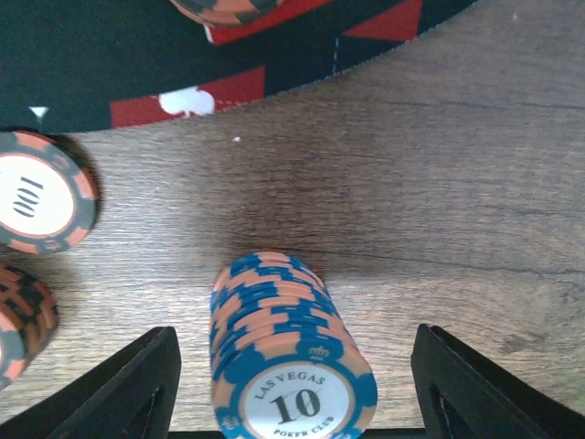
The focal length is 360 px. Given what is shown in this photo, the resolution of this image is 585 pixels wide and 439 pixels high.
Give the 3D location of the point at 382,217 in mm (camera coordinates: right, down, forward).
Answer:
(31, -1, 121)

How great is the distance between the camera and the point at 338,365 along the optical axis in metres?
0.081

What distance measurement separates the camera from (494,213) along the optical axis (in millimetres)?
123

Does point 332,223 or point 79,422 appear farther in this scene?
point 332,223

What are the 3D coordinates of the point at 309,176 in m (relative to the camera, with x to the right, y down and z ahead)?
(0.006, -0.014, 0.116)

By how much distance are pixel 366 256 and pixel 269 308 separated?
4.9cm

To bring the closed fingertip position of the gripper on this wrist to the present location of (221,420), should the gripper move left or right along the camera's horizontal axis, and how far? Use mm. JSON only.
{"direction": "left", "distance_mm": 18}

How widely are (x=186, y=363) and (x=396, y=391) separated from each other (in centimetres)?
8.6

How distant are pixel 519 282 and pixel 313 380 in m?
0.096

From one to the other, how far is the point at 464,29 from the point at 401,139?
0.116 ft

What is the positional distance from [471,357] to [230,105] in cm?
8.8

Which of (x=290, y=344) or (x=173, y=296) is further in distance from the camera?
(x=173, y=296)

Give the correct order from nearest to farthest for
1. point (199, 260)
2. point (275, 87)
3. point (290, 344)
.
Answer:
point (290, 344) < point (275, 87) < point (199, 260)

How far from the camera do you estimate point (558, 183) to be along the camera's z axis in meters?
0.120

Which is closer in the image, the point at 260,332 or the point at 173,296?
the point at 260,332

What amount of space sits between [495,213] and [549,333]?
0.060 meters

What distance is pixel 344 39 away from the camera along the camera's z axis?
10.0 centimetres

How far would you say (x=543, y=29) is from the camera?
4.11 inches

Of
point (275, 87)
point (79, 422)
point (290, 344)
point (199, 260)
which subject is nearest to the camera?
point (79, 422)

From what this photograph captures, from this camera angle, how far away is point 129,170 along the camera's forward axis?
11.2cm

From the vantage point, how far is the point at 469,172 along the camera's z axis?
4.63 inches

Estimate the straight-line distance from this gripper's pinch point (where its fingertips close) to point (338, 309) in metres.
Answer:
0.041

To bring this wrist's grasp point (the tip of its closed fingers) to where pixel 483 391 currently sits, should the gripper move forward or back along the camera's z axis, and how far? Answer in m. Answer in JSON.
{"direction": "back", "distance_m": 0.034}

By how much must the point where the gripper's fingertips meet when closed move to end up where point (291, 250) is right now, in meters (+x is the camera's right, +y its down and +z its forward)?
(-0.001, -0.024, 0.029)

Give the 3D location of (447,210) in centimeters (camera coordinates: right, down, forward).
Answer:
(5.4, -0.3, 12.2)

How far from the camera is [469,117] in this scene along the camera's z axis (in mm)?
112

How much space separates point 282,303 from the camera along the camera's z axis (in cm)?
9.2
